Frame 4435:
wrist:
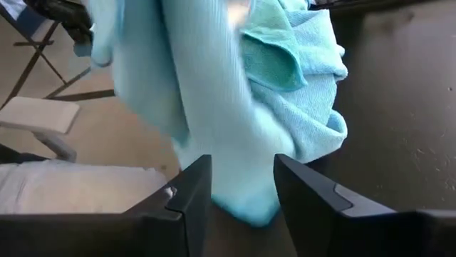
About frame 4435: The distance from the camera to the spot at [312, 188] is 7 cm.
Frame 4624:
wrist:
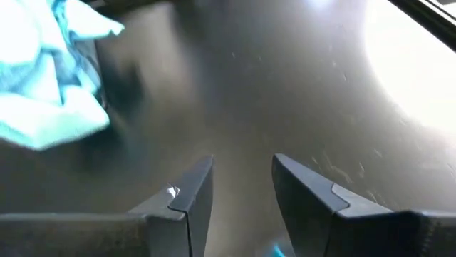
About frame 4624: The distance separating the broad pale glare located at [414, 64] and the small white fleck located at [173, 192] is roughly 41 cm.
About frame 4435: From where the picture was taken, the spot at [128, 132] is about 133 cm away.
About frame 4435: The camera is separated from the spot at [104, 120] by 141 cm.
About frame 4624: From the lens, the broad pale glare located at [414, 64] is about 33 cm away.
